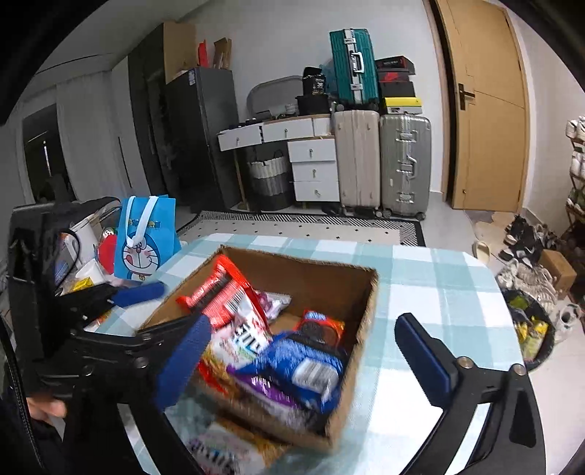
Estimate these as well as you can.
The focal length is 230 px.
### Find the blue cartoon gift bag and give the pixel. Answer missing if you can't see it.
(144, 238)

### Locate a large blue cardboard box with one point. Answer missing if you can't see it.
missing

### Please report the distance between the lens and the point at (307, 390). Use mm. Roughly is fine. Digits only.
115

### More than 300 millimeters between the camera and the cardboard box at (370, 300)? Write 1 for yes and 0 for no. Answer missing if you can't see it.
0

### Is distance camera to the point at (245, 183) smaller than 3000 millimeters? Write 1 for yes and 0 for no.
1

